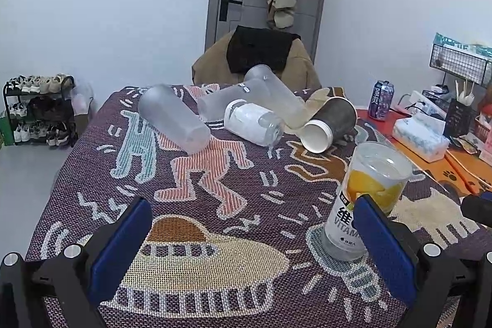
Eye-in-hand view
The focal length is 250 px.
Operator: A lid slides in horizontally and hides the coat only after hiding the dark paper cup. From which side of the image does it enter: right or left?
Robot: right
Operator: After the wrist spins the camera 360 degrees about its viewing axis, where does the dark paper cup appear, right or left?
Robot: right
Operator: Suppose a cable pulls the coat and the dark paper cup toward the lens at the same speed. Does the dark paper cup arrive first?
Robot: yes
